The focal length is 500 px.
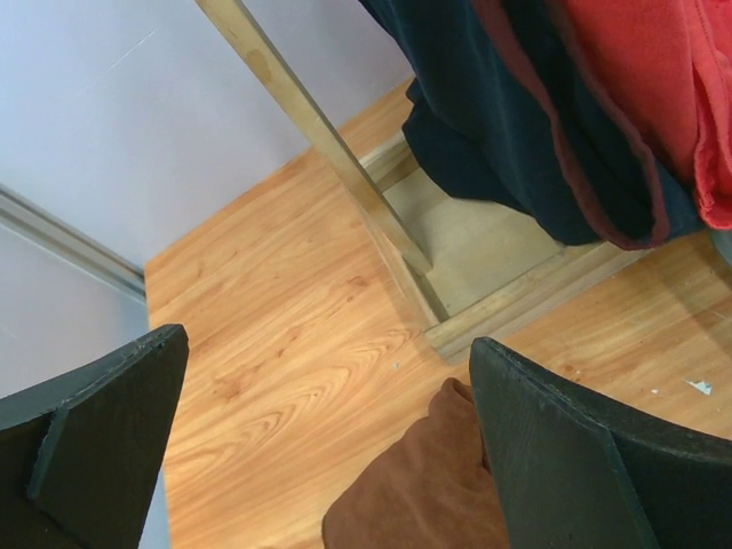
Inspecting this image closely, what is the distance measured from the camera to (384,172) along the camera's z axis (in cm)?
55.1

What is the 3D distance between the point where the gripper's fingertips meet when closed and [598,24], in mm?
164

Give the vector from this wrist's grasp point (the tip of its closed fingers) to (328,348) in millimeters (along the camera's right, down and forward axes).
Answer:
(-27, 56, 360)

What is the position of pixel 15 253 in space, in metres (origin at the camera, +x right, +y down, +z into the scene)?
(-0.415, -0.025, 0.550)

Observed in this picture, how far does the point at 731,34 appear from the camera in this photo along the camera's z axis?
427 mm

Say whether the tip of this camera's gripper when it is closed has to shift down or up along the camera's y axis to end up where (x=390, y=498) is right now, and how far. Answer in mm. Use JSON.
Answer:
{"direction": "down", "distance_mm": 145}

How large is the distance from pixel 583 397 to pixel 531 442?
0.049 ft

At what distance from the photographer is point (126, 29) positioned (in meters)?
0.492

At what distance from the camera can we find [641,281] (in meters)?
0.408

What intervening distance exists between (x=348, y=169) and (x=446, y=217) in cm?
18.1

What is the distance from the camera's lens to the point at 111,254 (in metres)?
0.683

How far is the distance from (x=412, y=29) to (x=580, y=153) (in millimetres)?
106

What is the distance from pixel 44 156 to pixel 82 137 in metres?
0.052

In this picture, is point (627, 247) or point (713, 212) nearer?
point (627, 247)

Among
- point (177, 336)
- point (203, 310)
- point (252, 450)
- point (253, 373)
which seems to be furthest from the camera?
point (203, 310)

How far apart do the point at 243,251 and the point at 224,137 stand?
0.146m

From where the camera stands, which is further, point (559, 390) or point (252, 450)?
point (252, 450)

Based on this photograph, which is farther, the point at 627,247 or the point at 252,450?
the point at 252,450

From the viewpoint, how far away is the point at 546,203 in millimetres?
332

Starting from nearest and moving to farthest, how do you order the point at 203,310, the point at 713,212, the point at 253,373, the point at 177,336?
the point at 177,336, the point at 713,212, the point at 253,373, the point at 203,310

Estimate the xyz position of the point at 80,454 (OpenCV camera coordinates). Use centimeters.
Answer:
(-5.1, 3.2, 8.3)

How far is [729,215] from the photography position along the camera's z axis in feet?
0.913

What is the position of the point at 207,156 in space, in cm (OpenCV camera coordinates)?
(-20.7, -15.4, 63.0)

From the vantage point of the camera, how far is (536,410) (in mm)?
102

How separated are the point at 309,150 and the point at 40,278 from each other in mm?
375

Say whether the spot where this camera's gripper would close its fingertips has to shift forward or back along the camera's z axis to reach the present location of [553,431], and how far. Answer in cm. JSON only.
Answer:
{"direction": "back", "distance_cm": 5.4}

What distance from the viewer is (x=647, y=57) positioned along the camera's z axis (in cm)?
20.7
